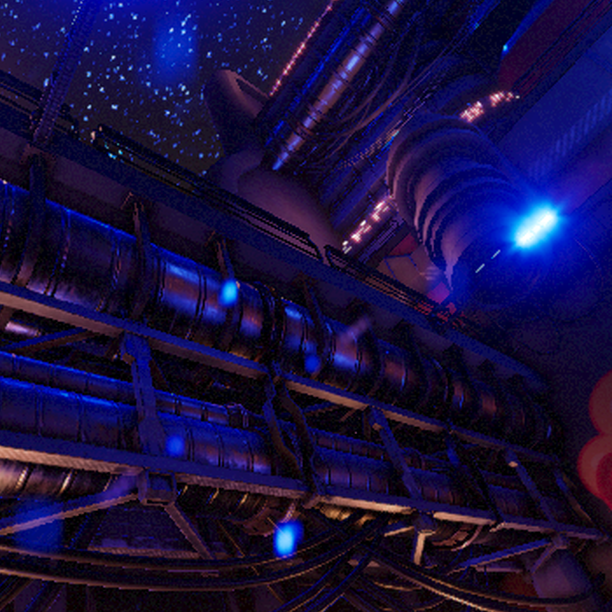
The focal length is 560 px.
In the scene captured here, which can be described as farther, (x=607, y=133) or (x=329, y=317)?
(x=607, y=133)

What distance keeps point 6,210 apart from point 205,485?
413 centimetres

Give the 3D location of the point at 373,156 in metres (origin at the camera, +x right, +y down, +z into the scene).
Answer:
(4.51, -10.09, 42.48)

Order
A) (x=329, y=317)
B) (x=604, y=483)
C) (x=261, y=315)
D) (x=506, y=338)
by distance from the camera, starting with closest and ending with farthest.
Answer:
(x=261, y=315)
(x=329, y=317)
(x=604, y=483)
(x=506, y=338)

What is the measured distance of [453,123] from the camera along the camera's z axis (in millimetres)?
20322

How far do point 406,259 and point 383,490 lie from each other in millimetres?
16540

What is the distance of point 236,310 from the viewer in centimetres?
858

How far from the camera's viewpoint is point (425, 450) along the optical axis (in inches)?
597

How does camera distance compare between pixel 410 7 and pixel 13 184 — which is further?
pixel 410 7

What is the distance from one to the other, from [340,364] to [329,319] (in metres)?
0.99

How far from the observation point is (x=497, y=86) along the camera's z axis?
3861cm

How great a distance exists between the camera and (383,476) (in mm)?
9497

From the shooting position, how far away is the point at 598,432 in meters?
15.6

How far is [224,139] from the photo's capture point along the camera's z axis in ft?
148

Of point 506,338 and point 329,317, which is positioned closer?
point 329,317

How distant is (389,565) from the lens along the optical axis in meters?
8.37

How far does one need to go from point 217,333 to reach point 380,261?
18751 mm

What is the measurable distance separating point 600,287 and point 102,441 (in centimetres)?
1539

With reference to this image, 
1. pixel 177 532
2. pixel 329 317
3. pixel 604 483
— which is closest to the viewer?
pixel 177 532

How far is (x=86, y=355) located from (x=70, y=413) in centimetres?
331

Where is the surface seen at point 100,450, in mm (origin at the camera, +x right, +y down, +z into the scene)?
(-2187, 1539, 5598)

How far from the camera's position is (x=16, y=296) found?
6432 mm

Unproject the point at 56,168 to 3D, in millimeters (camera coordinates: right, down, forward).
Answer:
(-3487, -1852, 7901)
